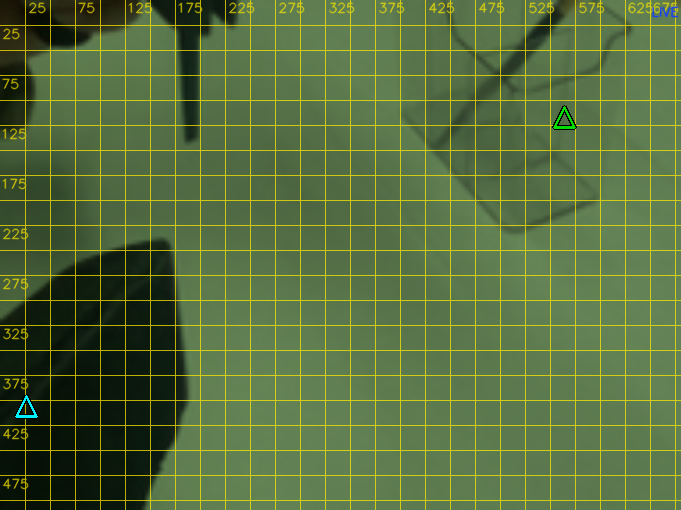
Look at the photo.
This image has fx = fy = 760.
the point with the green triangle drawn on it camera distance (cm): 34.0
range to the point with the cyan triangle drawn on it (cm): 6.5
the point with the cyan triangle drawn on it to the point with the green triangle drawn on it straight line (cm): 31.3
